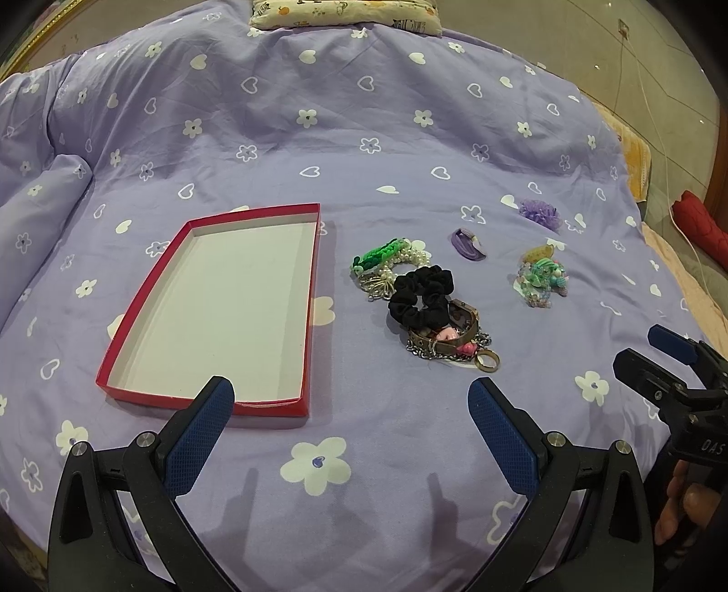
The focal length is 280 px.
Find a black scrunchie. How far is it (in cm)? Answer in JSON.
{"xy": [428, 282], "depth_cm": 26.1}
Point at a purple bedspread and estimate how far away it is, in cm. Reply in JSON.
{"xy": [198, 114], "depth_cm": 41.6}
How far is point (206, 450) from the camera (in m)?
0.077
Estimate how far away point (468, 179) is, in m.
0.480
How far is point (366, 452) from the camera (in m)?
0.156
